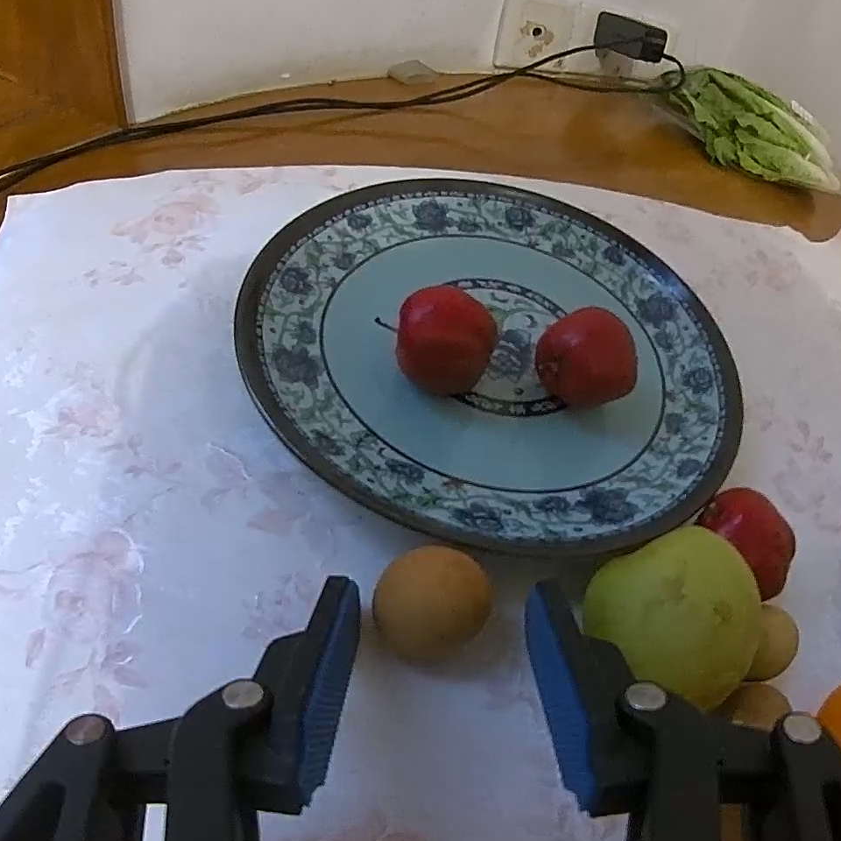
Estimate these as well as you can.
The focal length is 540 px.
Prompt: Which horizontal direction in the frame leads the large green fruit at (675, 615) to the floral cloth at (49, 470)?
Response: left

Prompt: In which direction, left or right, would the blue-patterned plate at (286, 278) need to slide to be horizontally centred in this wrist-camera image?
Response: right

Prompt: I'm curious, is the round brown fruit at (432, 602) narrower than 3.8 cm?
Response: Yes.

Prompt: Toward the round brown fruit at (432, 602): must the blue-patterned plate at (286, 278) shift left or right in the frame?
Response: right

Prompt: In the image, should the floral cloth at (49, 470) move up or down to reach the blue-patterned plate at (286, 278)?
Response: up

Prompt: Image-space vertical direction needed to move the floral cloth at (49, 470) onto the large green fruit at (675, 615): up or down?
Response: down

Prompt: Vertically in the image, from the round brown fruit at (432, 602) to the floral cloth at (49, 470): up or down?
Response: up

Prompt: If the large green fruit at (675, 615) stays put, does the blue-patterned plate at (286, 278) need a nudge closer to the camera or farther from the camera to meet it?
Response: closer

